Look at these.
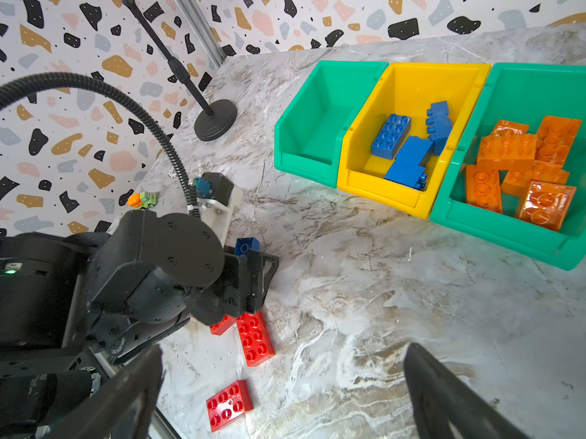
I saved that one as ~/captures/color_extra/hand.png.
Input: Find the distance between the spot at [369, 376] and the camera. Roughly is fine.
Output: Roughly 27 centimeters.
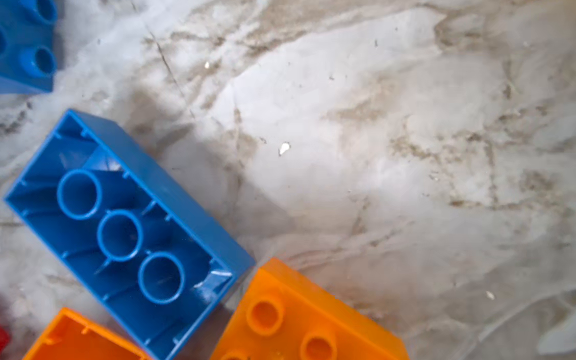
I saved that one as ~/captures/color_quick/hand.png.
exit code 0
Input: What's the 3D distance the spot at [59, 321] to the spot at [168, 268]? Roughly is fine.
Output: Roughly 3 centimeters.
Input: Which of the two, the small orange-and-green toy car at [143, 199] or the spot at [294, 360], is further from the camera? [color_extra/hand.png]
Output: The small orange-and-green toy car at [143, 199].
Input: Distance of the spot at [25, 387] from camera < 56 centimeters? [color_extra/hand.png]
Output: Yes.
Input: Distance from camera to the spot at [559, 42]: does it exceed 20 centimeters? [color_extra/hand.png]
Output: Yes.
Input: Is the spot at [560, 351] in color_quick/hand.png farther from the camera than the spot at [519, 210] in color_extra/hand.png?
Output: No.
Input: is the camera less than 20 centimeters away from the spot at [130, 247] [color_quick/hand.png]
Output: Yes.
